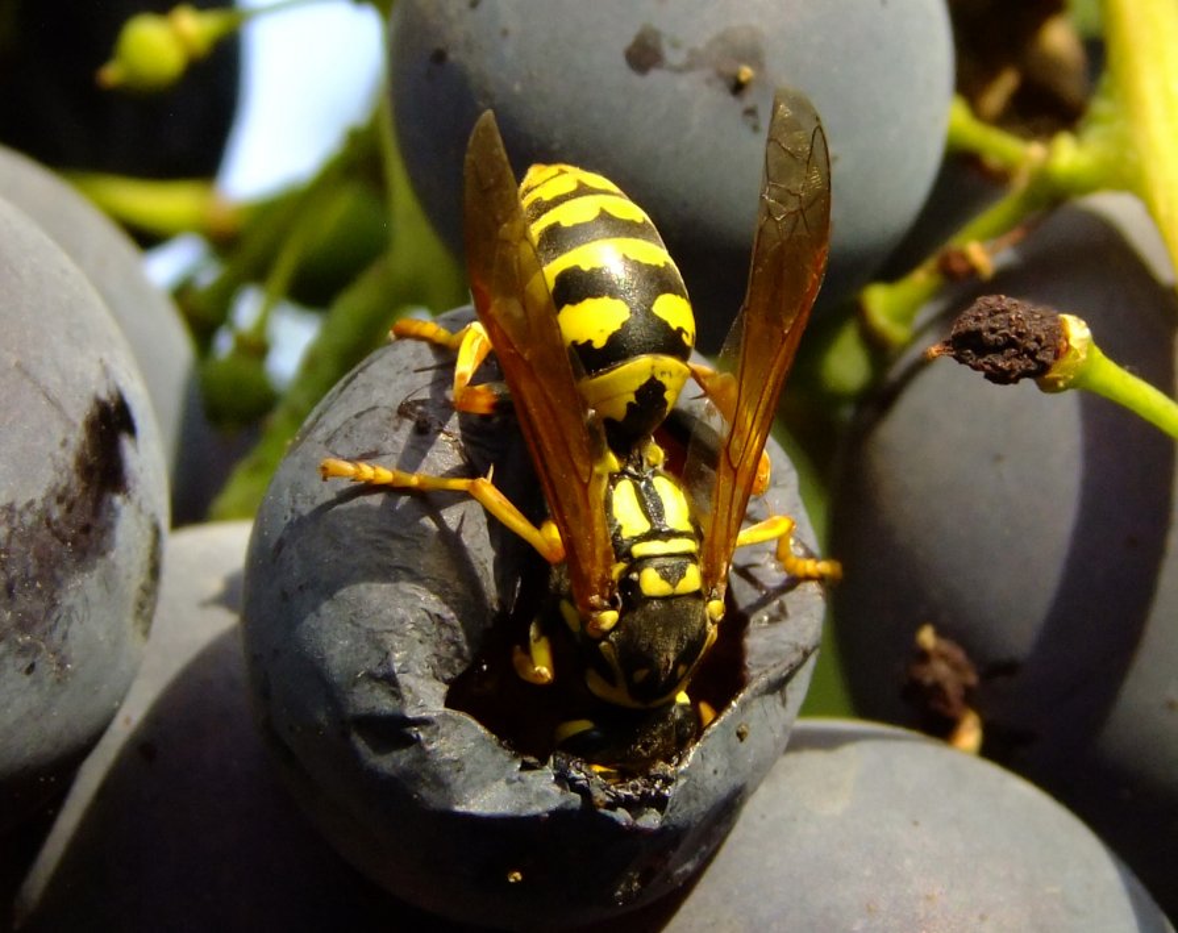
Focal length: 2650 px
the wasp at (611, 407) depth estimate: 7.4 cm.
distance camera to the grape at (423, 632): 6.6 cm.
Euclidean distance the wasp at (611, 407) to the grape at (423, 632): 1.1 cm.
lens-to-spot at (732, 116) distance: 7.8 cm.
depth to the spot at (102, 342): 7.3 cm.
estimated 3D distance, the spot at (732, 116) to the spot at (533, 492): 1.4 cm.
